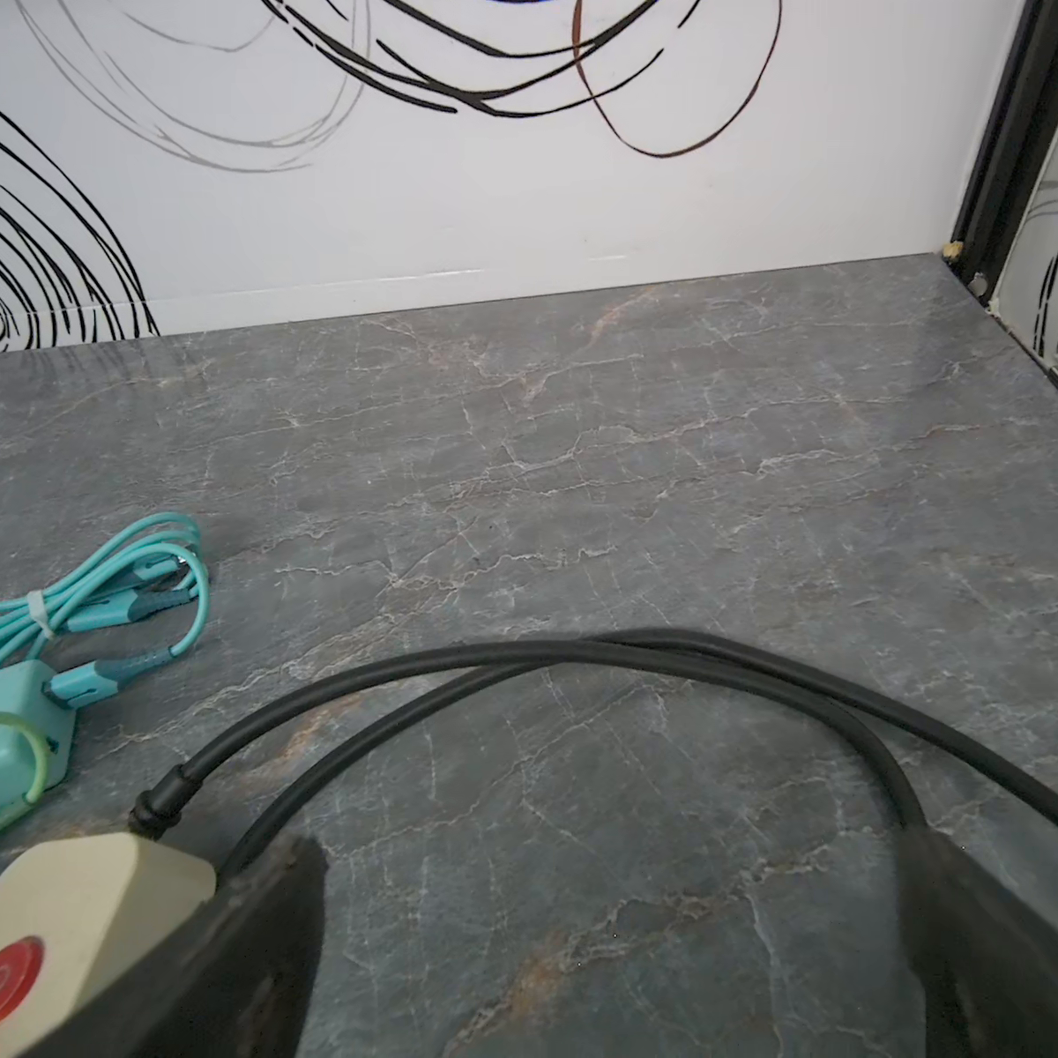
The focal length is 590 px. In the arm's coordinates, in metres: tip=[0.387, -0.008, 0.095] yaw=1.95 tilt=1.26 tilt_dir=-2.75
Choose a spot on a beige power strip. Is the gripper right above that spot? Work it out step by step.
Beige power strip: at (86, 901)
Where the gripper would land: (631, 987)
Offset right in the picture ≈ -0.139 m
Offset up in the picture ≈ 0.012 m
Picture right, in the arm's axes = (cos(yaw), sin(yaw)) = (cos(1.95), sin(1.95)) = (-0.370, 0.929)
Picture up, in the arm's axes = (-sin(yaw), cos(yaw)) = (-0.929, -0.370)
Move = offset right × picture right + offset up × picture up = -0.139 × (-0.370, 0.929) + 0.012 × (-0.929, -0.370) = (0.040, -0.134) m
New position = tip + move = (0.387, -0.008) + (0.040, -0.134) = (0.427, -0.142) m
Distance to move = √(0.040² + (-0.134)²) = 0.140 m
Lined up (within 0.02 m)? 0.140 ≥ 0.02, so no
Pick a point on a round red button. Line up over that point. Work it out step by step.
Round red button: at (4, 982)
Where the gripper would land: (631, 987)
Offset right in the picture ≈ -0.149 m
Offset up in the picture ≈ -0.004 m
Picture right, in the arm's axes = (cos(yaw), sin(yaw)) = (cos(1.95), sin(1.95)) = (-0.370, 0.929)
Picture up, in the arm's axes = (-sin(yaw), cos(yaw)) = (-0.929, -0.370)
Move = offset right × picture right + offset up × picture up = -0.149 × (-0.370, 0.929) + (-0.004) × (-0.929, -0.370) = (0.059, -0.137) m
New position = tip + move = (0.387, -0.008) + (0.059, -0.137) = (0.446, -0.145) m
Distance to move = √(0.059² + (-0.137)²) = 0.149 m
Lined up before moving (within 0.02 m)? 0.149 ≥ 0.02, so no
